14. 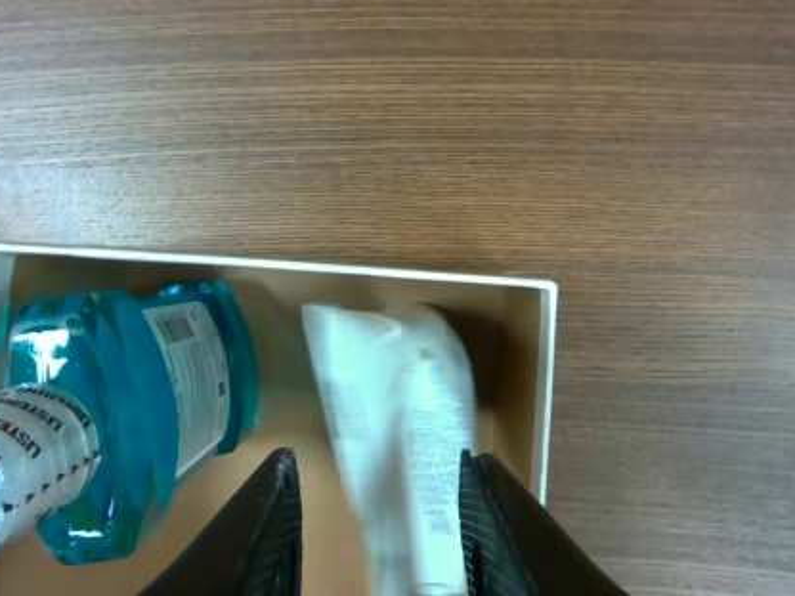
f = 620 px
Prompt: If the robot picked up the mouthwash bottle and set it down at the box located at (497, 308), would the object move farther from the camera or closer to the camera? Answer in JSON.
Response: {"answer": "farther"}

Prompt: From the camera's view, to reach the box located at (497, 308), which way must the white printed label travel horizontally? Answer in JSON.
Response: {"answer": "right"}

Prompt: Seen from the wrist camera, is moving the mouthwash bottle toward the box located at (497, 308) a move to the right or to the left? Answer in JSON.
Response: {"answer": "right"}

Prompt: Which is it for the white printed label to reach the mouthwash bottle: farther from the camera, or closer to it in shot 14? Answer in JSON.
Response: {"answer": "closer"}

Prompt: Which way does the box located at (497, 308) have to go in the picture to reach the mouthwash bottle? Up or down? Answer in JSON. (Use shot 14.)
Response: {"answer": "down"}

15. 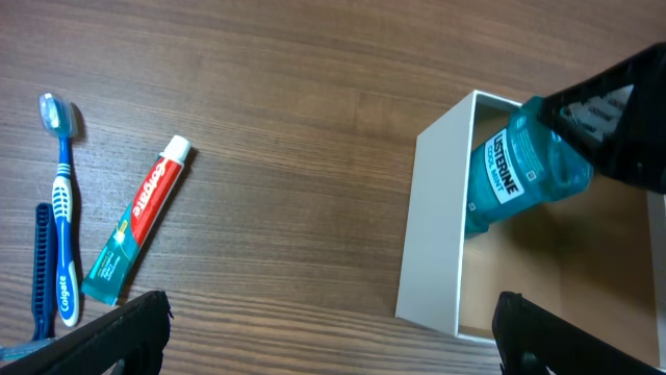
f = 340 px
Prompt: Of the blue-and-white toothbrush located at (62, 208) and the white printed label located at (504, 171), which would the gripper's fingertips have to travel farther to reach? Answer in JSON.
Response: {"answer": "blue-and-white toothbrush"}

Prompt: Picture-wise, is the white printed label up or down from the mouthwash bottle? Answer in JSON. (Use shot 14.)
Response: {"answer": "up"}

